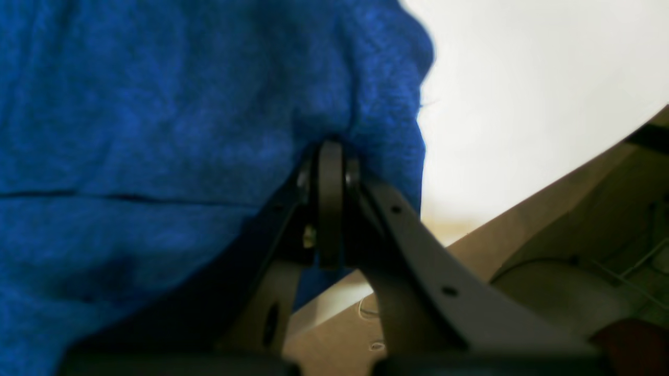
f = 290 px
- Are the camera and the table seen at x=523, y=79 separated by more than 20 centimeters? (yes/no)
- no
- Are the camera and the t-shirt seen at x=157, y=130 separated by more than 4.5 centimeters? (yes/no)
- yes
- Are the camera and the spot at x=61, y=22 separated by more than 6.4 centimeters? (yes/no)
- yes
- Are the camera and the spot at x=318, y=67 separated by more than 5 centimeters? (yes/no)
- yes
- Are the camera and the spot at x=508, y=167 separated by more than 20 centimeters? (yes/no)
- no
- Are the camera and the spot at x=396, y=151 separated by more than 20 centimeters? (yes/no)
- no
